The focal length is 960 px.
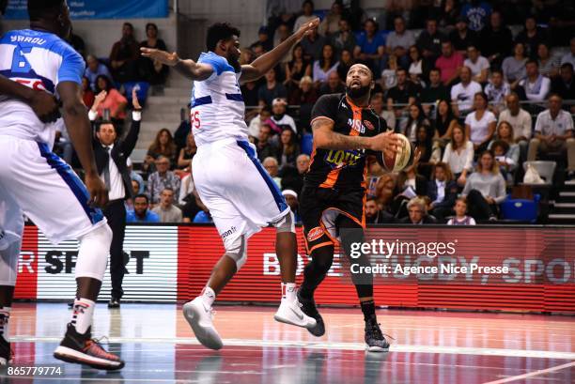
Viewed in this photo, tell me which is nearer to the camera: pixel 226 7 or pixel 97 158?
pixel 97 158

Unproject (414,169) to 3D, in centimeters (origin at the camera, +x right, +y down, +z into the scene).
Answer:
(212, -38, 1602)

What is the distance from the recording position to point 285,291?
26.3 feet

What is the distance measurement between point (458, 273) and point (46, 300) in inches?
232

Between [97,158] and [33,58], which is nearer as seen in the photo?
[33,58]

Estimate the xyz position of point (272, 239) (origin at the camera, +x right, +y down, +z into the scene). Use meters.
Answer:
(-0.20, 0.67, 13.37)

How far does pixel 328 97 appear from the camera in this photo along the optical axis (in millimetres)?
8484

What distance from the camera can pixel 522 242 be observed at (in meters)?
12.5

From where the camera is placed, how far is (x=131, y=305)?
13.4 m

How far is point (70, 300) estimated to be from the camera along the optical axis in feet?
45.1

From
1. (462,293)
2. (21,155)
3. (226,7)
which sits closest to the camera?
(21,155)

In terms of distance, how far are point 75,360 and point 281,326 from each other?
14.9 ft

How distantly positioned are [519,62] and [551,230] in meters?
6.62

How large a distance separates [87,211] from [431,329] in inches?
202

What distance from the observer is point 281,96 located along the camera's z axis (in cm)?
1925

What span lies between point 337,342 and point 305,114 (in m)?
9.72

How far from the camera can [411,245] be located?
12.9 meters

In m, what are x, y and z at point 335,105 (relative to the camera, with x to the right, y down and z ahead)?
(0.43, -0.76, 8.47)

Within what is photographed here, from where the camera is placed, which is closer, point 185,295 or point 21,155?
point 21,155

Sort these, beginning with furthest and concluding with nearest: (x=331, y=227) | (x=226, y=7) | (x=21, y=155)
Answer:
(x=226, y=7), (x=331, y=227), (x=21, y=155)

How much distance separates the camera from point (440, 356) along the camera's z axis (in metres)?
7.57

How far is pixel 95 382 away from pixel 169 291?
7.98 meters

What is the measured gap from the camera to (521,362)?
23.6 feet
